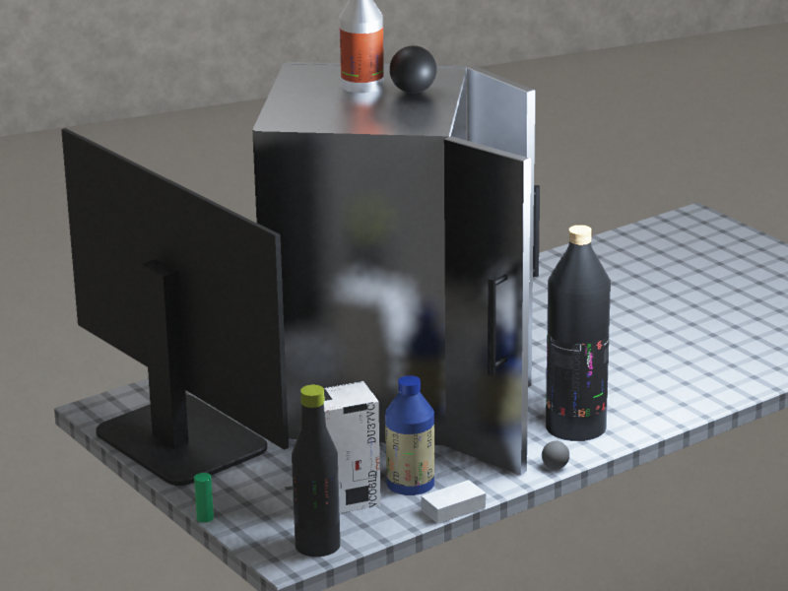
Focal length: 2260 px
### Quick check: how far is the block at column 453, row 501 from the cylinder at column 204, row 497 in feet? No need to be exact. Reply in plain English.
Around 1 ft.

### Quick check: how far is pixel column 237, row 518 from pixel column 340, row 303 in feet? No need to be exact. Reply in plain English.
Around 1 ft.

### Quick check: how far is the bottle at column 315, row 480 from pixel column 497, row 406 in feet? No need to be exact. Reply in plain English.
Around 1 ft.

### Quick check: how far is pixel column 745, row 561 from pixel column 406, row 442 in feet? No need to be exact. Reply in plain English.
Around 5 ft.

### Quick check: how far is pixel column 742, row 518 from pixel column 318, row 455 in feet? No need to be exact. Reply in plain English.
Around 6 ft.

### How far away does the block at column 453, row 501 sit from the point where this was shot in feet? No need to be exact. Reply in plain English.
Looks like 10 ft.

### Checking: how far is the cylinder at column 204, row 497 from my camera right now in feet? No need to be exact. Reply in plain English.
The cylinder at column 204, row 497 sits about 10 ft away.

